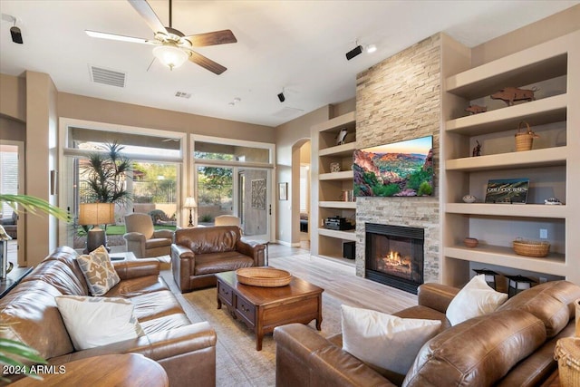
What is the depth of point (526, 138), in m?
3.195
